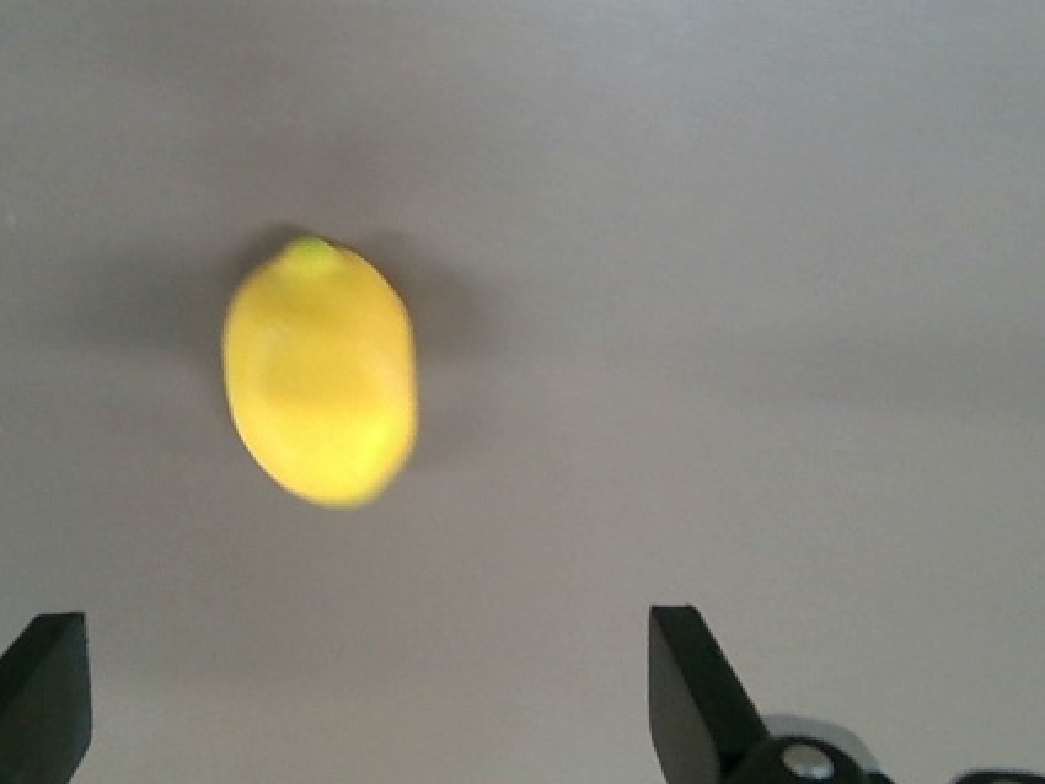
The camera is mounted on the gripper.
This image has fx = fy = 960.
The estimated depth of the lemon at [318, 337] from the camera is 11.3 inches.
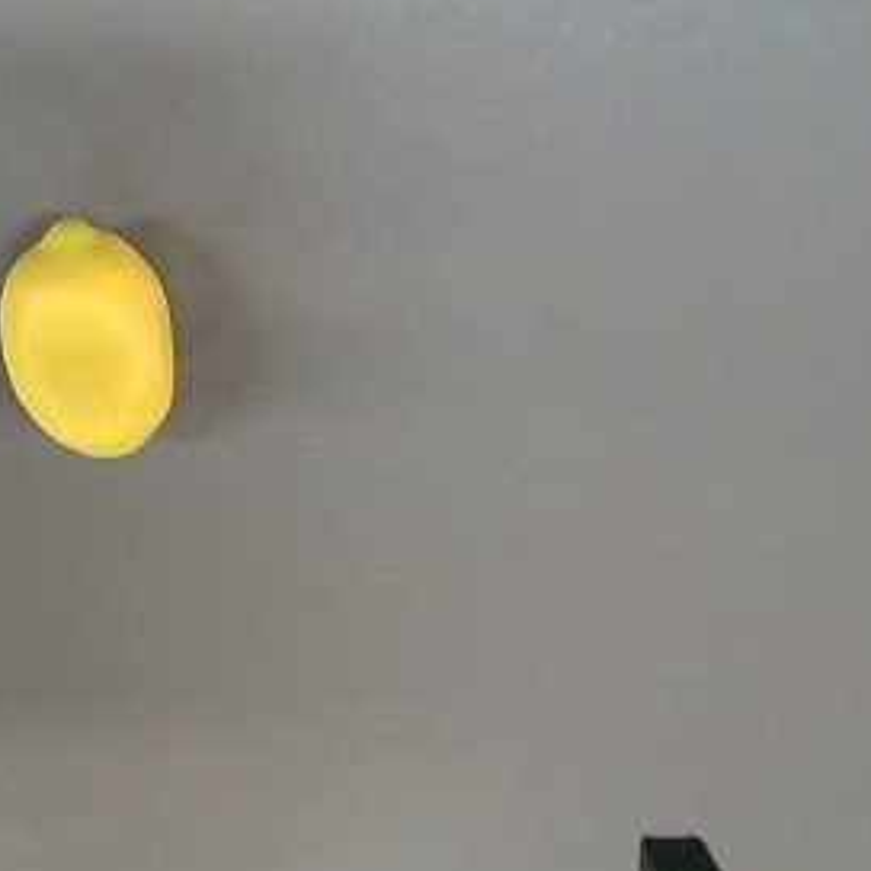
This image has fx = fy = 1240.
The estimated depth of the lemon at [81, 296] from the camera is 17.2 inches.
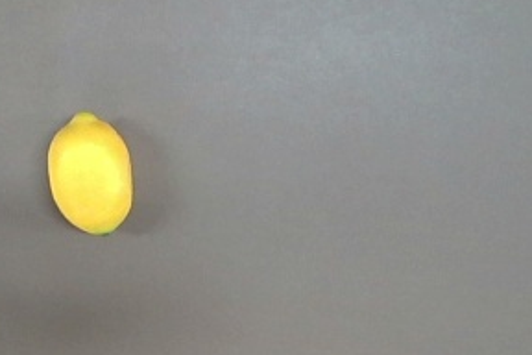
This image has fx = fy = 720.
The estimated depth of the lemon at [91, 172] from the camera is 20.2 inches.
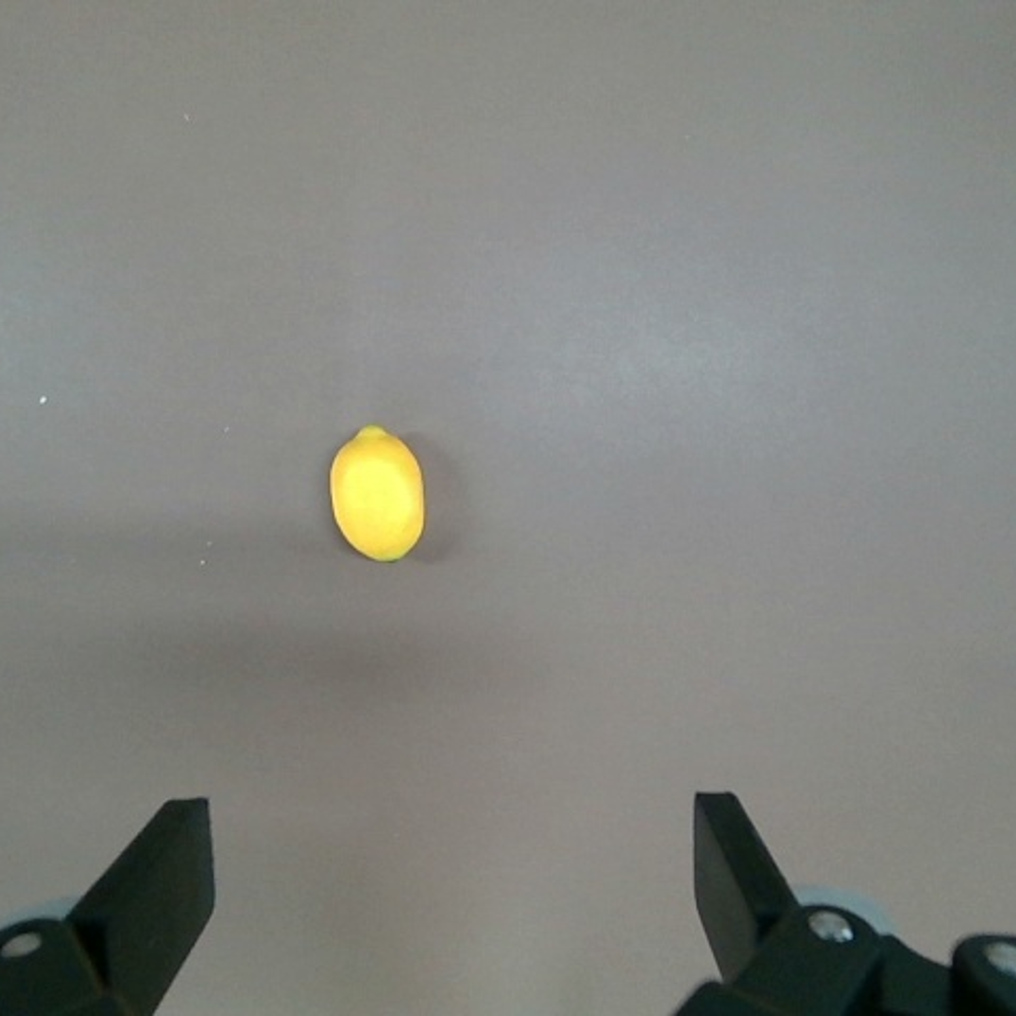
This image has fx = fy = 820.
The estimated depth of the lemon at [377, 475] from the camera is 20.8 inches.
